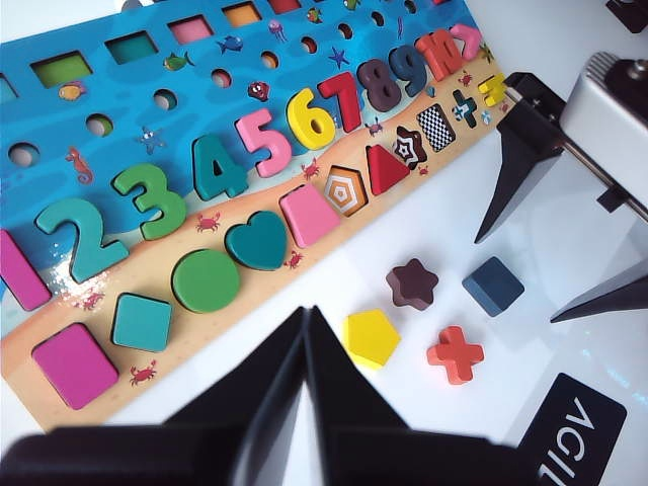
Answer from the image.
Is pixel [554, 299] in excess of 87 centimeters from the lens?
nope
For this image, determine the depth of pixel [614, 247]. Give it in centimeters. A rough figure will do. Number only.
44
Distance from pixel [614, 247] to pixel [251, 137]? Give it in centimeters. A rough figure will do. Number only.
37
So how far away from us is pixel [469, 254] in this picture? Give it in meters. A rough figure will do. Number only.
0.36
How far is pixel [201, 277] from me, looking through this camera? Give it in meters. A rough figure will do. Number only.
0.24
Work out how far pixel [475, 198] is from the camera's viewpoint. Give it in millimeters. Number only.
385
